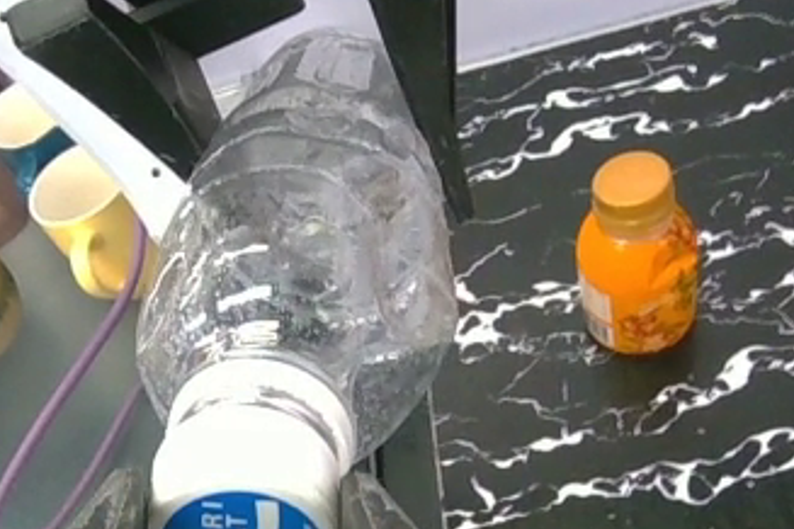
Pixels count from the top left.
If the bottle at x=295, y=328 and the cap at x=630, y=192 traded places in a tray, with the bottle at x=295, y=328 moving to where the cap at x=630, y=192 is, which way in the image would the bottle at x=295, y=328 move, right or left? -> right
If a scanner swept across the photo starting from its right edge, which would it reach first, the bottle at x=295, y=328 or the cap at x=630, y=192? -> the cap
A horizontal line sweeps down the photo from the top edge. Which of the cap at x=630, y=192 or the bottle at x=295, y=328 does it touch first? -> the cap
Under the convention that brightness falls off with distance from the lens in a depth image, which object shows up more dimly, the cap at x=630, y=192 or the bottle at x=295, y=328? -> the cap
